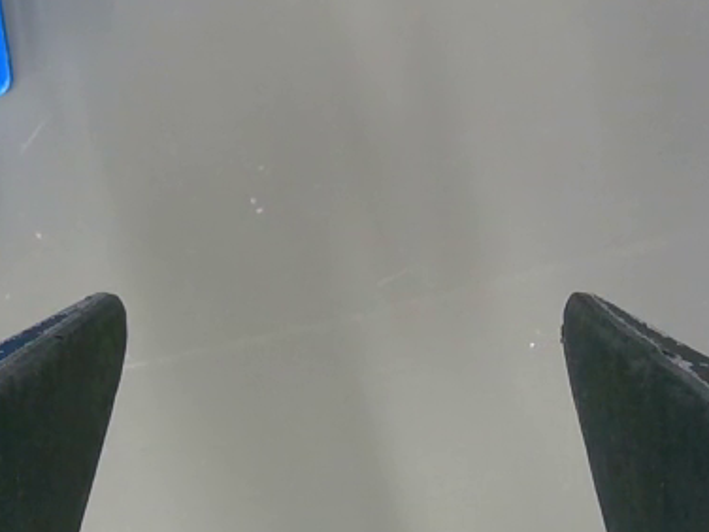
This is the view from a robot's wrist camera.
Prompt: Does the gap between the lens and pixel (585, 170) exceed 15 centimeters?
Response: Yep

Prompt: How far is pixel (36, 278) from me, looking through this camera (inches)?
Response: Approx. 14.1 inches

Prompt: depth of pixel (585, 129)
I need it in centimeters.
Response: Approx. 30.4 centimeters

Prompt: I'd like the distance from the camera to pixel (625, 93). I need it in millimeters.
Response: Approx. 299 millimeters

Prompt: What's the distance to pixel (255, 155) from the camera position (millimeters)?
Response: Approx. 331 millimeters

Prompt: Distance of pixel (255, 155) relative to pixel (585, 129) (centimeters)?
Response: Approx. 14.4 centimeters

